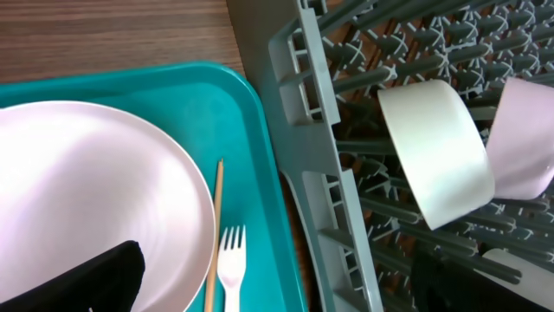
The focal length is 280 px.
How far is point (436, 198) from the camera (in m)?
0.179
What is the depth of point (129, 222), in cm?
21.2
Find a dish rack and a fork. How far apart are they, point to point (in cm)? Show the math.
Dish rack: at (331, 51), depth ≈ 26.3 cm
Fork: at (231, 258), depth ≈ 24.0 cm
Gap across the image ≈ 20.6 cm
Depth gap = 26.3 - 24.0 = 2.3 cm
Straight-line distance = sqrt(gap across the image^2 + depth gap^2) = sqrt(20.6^2 + 2.3^2) = 20.7 cm
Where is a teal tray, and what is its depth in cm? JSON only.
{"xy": [193, 98], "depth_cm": 23.0}
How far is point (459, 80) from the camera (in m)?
0.324
